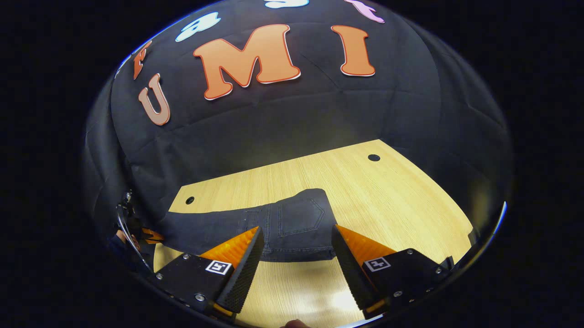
[INFO] can see the table: YES
[INFO] camera range to pixel [170, 139]: 493 millimeters
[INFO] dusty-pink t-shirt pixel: not visible
